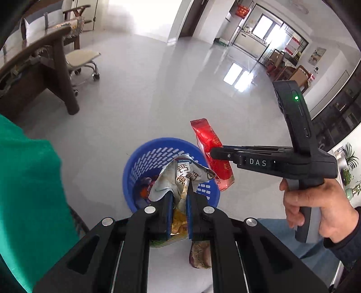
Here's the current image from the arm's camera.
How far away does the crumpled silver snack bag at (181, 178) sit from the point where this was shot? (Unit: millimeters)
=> Approximately 110mm.
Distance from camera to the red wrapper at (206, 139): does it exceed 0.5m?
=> No
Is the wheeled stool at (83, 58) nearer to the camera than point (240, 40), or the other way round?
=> The wheeled stool at (83, 58) is closest.
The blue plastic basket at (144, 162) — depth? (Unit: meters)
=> It's about 0.393m away.
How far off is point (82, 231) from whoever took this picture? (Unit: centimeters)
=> 35.2cm.
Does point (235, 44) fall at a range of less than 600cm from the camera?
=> Yes
